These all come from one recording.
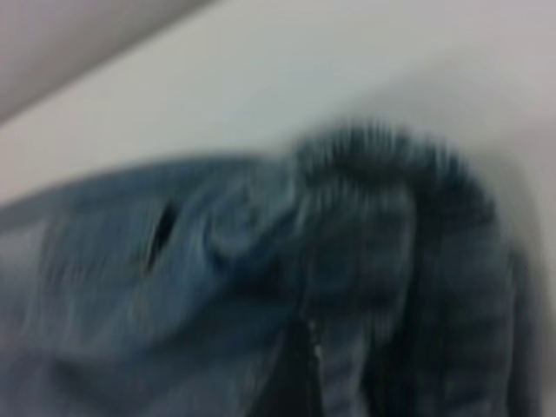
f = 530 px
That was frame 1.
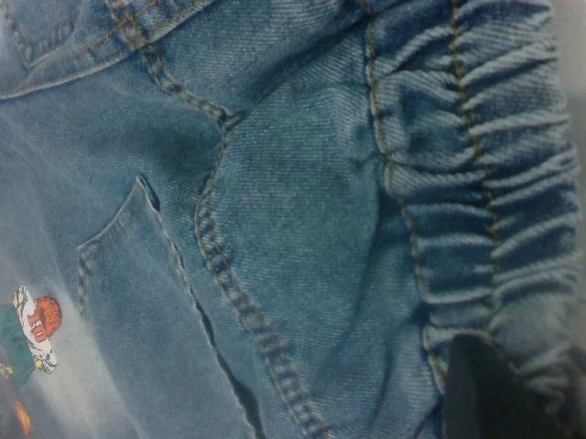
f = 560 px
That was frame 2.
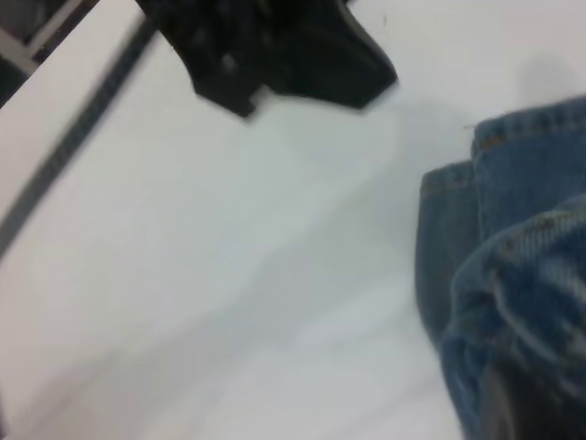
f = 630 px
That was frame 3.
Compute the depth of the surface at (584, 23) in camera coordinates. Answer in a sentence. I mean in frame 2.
The surface at (584, 23) has a depth from the camera of 102 mm.

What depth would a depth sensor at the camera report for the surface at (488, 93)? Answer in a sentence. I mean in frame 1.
The surface at (488, 93) appears at a camera distance of 176 mm.

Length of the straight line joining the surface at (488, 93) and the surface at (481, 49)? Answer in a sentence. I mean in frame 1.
As the crow flies, the surface at (488, 93) to the surface at (481, 49) is 18 mm.

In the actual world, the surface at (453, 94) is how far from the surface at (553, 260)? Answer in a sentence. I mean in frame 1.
The distance from the surface at (453, 94) to the surface at (553, 260) is 66 mm.

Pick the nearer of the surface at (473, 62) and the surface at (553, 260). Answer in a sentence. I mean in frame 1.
Of the surface at (473, 62) and the surface at (553, 260), nearest the camera position is the surface at (553, 260).

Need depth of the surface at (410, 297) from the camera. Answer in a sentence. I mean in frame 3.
The photo places the surface at (410, 297) at a depth of 348 mm.

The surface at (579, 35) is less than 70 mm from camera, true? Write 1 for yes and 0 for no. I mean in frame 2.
0

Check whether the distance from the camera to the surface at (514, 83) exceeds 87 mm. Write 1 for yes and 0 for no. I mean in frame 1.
1

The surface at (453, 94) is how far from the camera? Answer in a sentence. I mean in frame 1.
The surface at (453, 94) lies at roughly 186 mm from the camera.

